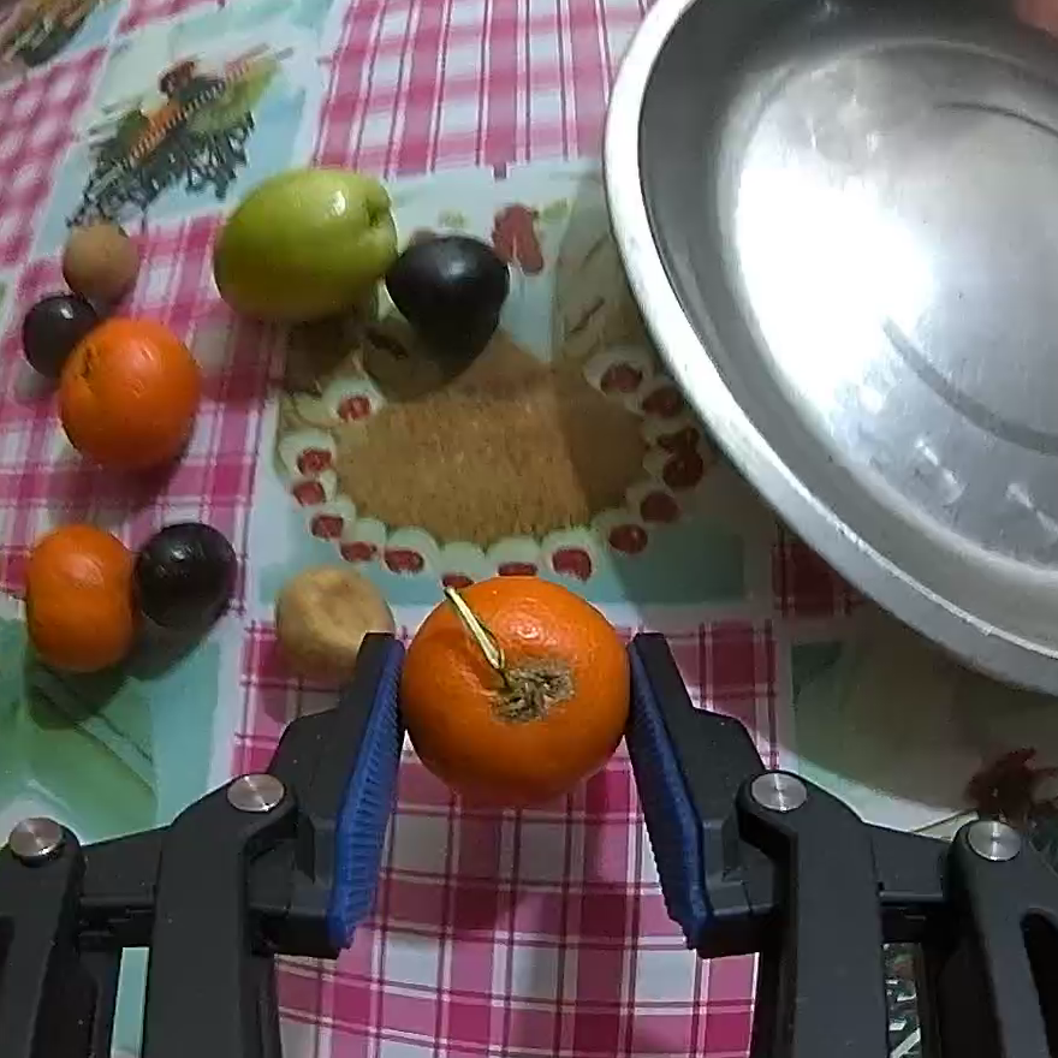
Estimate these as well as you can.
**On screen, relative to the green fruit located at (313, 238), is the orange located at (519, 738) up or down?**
down

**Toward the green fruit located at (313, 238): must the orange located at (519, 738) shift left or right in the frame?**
left

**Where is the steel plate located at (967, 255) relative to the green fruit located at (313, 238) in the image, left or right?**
right

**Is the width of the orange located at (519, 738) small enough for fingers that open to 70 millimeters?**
yes

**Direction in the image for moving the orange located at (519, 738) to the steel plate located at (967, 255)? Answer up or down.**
up

